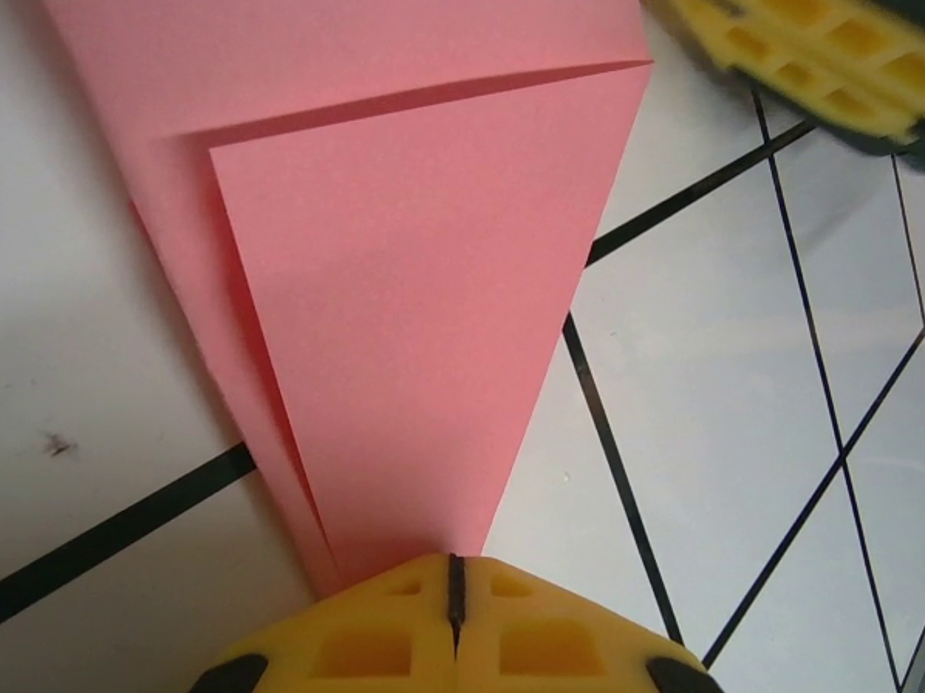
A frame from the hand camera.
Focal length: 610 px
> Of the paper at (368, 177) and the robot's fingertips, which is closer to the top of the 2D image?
The paper at (368, 177)
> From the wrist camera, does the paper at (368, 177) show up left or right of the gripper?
Left!
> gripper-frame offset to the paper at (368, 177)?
1.3 centimeters to the left; 5.8 centimeters up; 2.0 centimeters forward
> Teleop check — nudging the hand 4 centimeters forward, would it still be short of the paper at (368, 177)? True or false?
False
